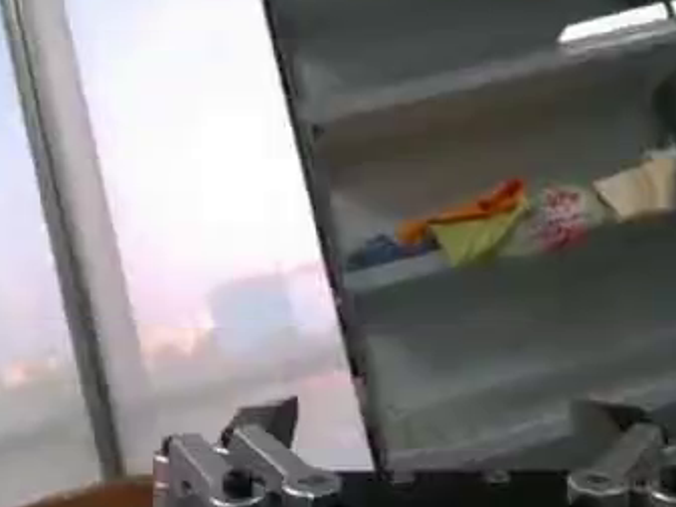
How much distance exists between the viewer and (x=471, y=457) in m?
1.220

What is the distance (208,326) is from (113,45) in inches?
32.42

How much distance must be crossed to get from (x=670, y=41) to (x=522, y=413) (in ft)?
2.626

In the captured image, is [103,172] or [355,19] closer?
[355,19]

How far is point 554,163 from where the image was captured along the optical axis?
5.346 feet

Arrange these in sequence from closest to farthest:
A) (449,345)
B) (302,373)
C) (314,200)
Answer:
(314,200) < (449,345) < (302,373)

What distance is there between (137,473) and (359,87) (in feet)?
3.821

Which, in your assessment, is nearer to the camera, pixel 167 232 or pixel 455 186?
pixel 455 186

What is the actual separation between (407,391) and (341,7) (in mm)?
963

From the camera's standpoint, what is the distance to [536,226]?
4.074 ft

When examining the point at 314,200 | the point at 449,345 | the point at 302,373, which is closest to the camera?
the point at 314,200

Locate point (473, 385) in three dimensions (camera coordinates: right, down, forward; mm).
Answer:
(329, 317, 1579)

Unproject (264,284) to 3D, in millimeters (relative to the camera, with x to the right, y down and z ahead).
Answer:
(-193, 84, 1823)

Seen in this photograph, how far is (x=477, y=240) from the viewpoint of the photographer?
1.231 metres

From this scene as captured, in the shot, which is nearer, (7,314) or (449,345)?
(449,345)

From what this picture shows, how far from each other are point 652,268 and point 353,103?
0.882 m

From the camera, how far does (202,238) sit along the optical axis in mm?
1843

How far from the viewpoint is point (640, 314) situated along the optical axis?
1576 millimetres

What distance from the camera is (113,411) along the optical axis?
182.5cm

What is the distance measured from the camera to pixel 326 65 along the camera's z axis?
65.49 inches

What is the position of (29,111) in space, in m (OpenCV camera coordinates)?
(-0.831, -0.385, 1.868)

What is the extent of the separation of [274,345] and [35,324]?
2.111 ft

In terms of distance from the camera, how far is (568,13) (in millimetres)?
1660
